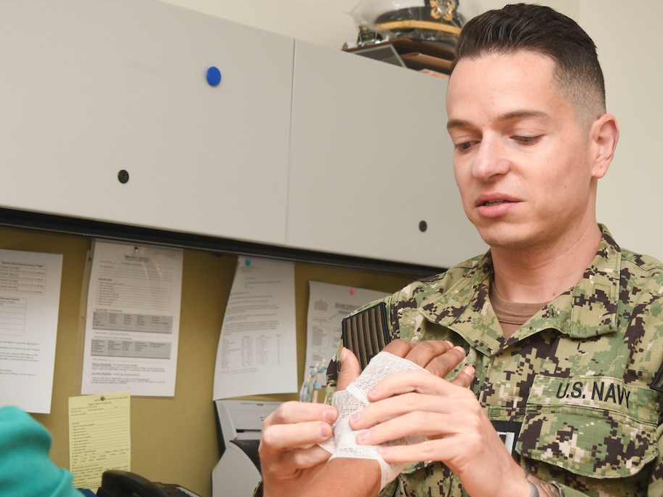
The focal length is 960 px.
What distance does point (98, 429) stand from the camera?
192 cm

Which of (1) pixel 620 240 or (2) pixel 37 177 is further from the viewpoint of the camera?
(1) pixel 620 240

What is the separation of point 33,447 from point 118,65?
3.84 ft

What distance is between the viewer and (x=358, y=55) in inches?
84.8

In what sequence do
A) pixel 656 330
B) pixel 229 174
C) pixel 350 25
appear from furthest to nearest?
pixel 350 25 > pixel 229 174 > pixel 656 330

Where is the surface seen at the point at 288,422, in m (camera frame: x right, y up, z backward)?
(-0.05, -0.19, -1.07)

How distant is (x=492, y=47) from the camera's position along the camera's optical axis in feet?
4.62

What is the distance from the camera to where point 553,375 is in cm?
129

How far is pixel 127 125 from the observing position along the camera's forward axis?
5.45 ft

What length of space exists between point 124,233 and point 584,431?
92cm

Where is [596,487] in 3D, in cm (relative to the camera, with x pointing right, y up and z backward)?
(32, -29, -119)

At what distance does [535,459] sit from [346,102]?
1032 millimetres

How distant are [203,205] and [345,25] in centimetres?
107

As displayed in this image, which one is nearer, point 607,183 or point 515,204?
point 515,204

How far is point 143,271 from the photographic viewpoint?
201 cm

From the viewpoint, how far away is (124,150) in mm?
1656

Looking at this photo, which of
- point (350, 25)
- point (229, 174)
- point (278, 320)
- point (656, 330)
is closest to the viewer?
point (656, 330)

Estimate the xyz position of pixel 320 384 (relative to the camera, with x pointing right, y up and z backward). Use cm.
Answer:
(-2, -21, -148)

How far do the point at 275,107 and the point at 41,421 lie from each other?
0.77m

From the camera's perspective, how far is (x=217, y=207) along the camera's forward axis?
180 cm

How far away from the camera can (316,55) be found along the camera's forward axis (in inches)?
78.9

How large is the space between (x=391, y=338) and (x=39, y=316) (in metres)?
0.76

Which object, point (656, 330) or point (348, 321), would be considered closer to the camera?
point (656, 330)
